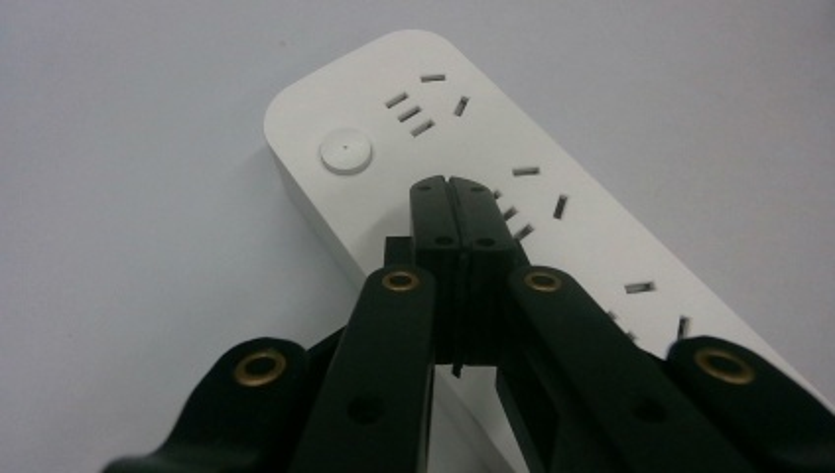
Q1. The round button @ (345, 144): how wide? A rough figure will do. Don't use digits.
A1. fourteen millimetres

